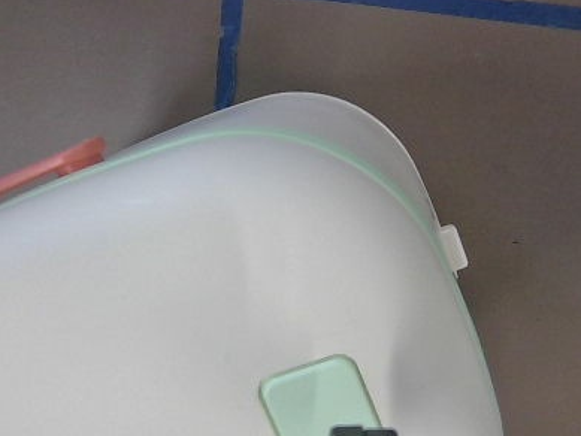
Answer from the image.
Q1. Determine whether point (130, 48) or point (118, 271) is closer to the camera. Answer in a sentence.
A1. I'd say point (118, 271).

Q2. Is point (272, 293) more than 100 millimetres from where the picture was taken? Return a boolean.
A2. true

Q3. Camera distance of point (468, 275)? Answer in a sentence.
A3. It's about 350 millimetres away.

